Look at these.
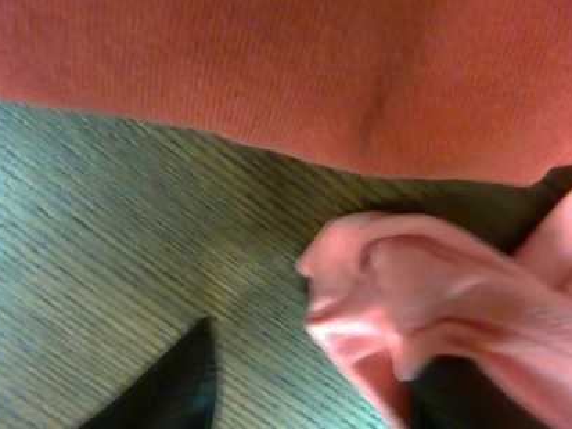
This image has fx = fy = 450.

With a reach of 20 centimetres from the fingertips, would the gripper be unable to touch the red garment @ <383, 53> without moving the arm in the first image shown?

no

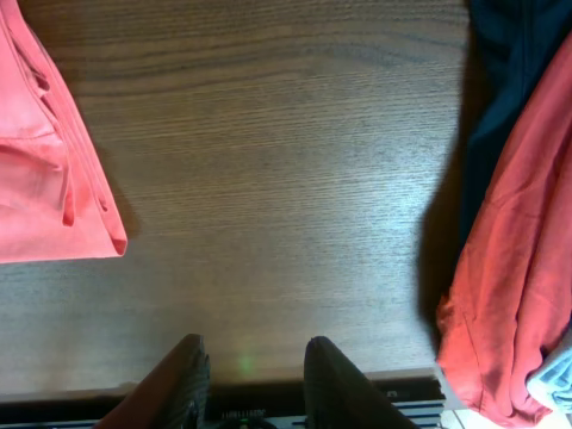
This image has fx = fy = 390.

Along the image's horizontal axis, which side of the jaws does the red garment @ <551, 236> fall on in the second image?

right

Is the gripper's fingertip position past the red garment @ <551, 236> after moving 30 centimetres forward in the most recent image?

yes

